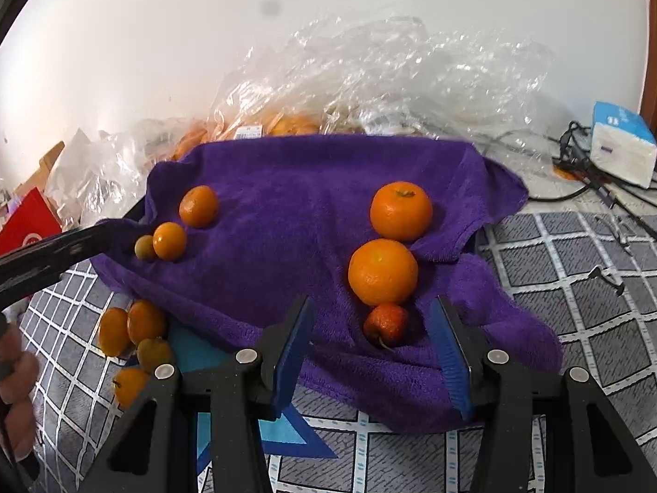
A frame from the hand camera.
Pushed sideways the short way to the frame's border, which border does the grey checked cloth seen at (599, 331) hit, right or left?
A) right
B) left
A
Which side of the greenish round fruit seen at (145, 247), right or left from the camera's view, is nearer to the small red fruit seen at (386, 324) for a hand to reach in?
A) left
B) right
B
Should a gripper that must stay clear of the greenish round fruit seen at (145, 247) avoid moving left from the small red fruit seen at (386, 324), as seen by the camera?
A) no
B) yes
B
